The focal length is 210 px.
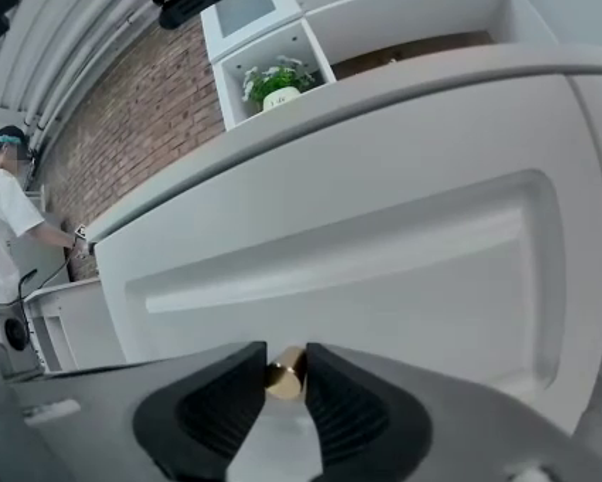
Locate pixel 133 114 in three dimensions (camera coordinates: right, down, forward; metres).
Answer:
(-1.036, -0.797, 0.994)

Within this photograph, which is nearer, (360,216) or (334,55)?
(360,216)

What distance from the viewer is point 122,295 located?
0.136 meters

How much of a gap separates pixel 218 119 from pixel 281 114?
37.90 inches

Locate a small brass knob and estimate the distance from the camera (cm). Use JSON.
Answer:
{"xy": [286, 376], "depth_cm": 9.4}

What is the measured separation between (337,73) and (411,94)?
80.7 cm

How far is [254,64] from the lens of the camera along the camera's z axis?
53.0 centimetres

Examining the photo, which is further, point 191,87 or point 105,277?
point 191,87

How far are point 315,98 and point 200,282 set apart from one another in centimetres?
12.1

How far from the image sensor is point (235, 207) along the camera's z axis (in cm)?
10.8

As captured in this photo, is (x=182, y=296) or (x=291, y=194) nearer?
(x=291, y=194)

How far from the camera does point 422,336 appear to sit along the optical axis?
0.094 metres

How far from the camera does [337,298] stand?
103 mm

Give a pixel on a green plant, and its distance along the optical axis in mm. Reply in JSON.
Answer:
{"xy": [282, 85], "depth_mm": 501}

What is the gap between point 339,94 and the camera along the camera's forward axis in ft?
0.312

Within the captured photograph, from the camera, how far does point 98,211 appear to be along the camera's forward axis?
1.147 metres

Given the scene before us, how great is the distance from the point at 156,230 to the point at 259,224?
0.074m

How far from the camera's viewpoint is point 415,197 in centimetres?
9.0

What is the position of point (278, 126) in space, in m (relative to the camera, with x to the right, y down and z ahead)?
(-0.011, -0.059, 0.101)
